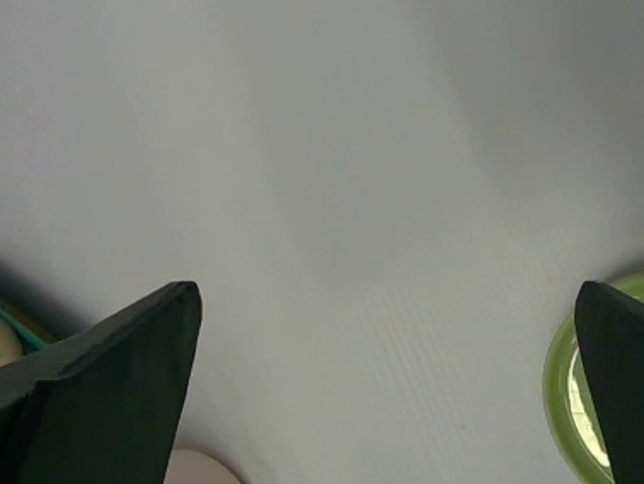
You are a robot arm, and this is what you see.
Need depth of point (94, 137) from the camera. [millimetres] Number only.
451
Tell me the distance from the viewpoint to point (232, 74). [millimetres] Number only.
361
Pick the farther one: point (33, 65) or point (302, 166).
point (33, 65)
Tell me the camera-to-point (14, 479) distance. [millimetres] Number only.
82
